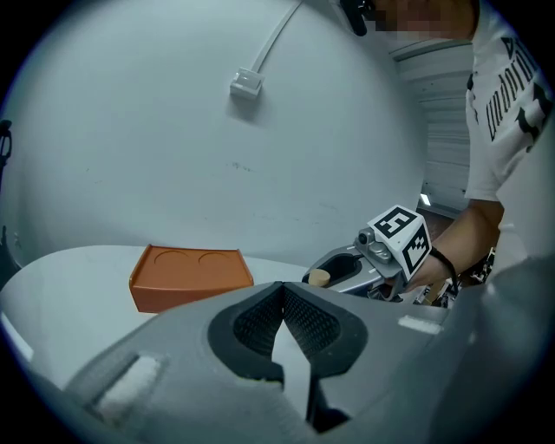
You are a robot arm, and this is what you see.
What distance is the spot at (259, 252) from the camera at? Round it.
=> approximately 52 centimetres
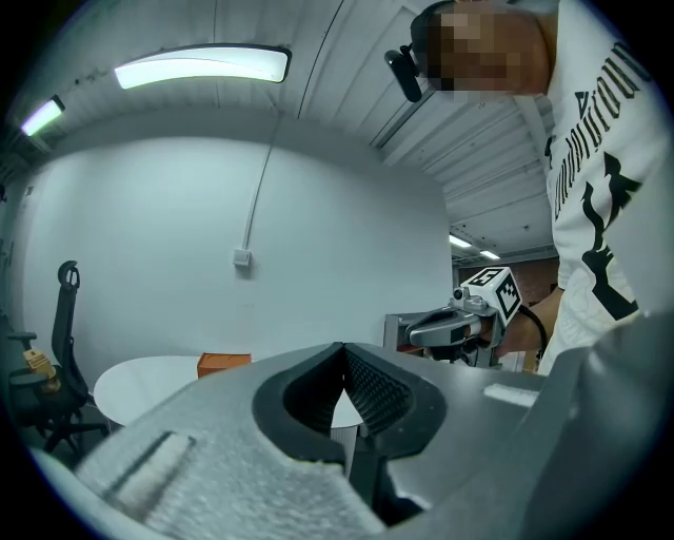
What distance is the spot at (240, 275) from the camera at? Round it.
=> approximately 84 centimetres
